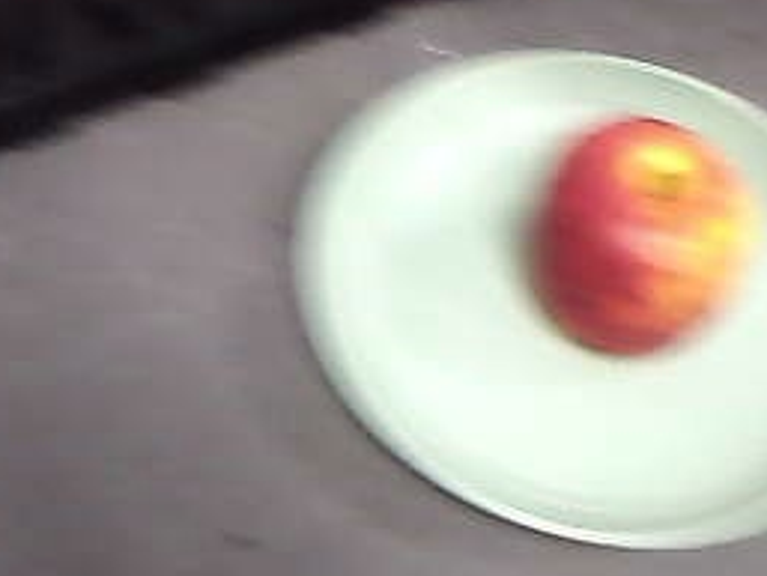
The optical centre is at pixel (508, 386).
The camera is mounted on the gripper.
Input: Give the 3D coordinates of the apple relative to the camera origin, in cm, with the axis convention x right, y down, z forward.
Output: (4.5, -5.3, 43.2)
